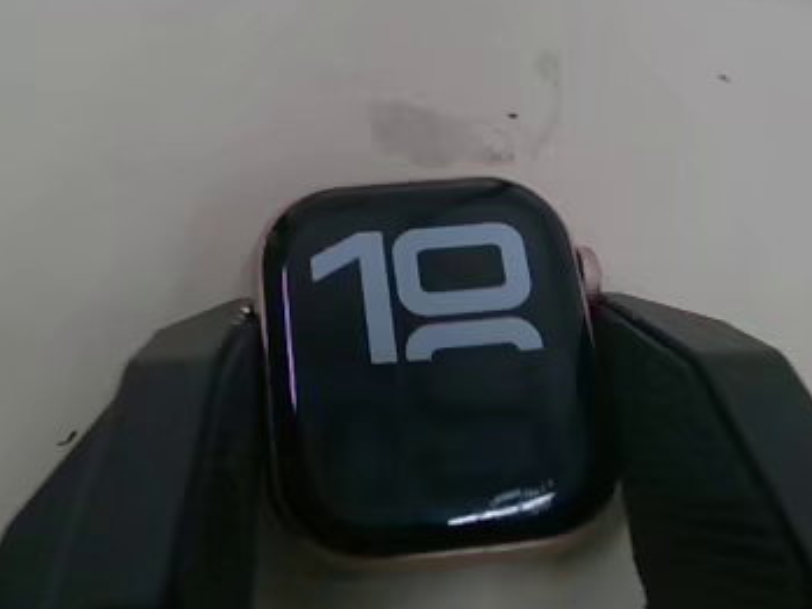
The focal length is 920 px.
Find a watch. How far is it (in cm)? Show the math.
Position in the image: (435, 421)
Endpoints: (414, 183), (450, 552)
Span in the image = sqrt((450 - 414)**2 + (552 - 183)**2) = 371 px
True span ~ 3.8 cm
Depth = focal length * true span / span in the image = 920 * 3.8 / 371 = 9.4 cm
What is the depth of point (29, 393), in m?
0.11
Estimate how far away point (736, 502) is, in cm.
6.6
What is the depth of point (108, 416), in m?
0.07
